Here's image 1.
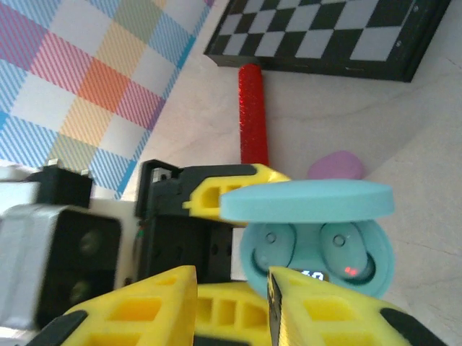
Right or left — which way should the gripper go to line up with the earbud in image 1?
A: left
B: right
B: right
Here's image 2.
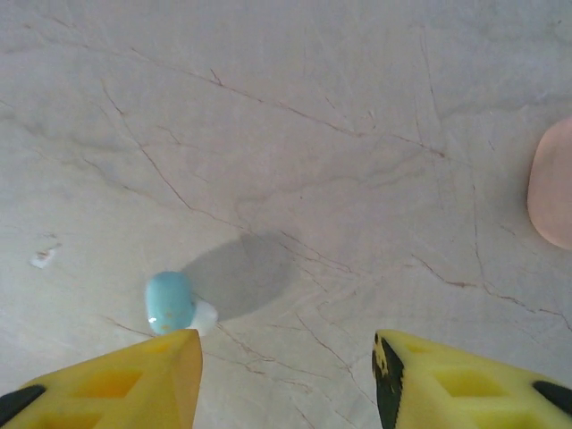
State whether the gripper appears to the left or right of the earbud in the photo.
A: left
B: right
B: right
